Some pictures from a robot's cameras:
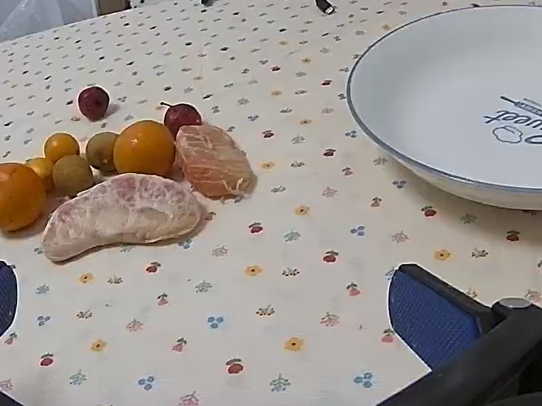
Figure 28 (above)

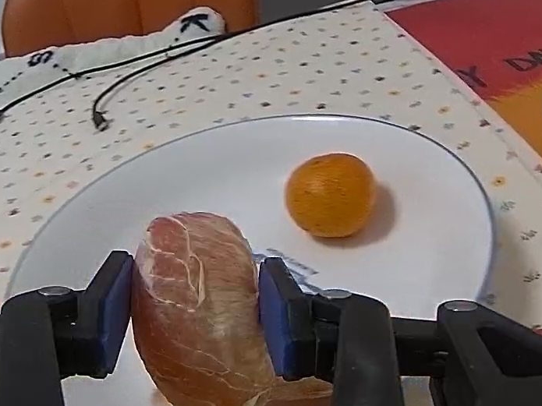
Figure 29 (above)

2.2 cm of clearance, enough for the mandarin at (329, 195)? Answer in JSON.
{"estimate": false}
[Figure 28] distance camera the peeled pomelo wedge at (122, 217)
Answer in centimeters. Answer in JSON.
{"estimate_cm": 31.4}
